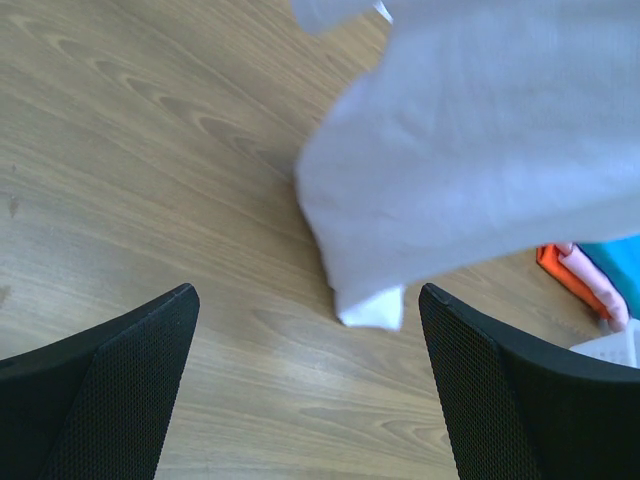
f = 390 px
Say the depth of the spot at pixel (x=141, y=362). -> 105 mm
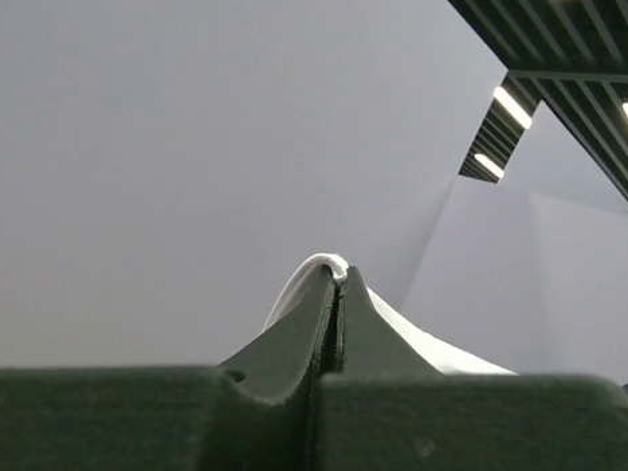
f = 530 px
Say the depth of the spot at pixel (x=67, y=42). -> 659 mm
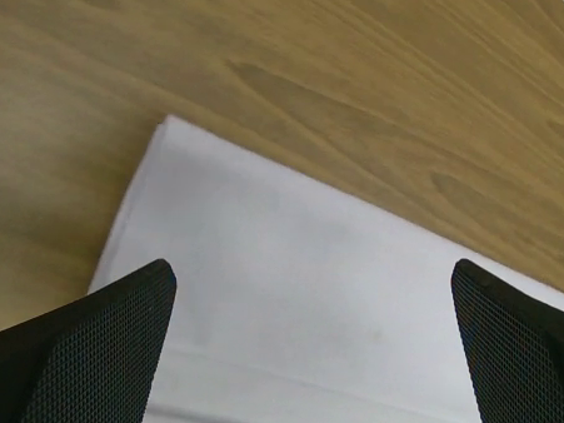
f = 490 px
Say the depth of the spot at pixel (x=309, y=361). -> 251 mm
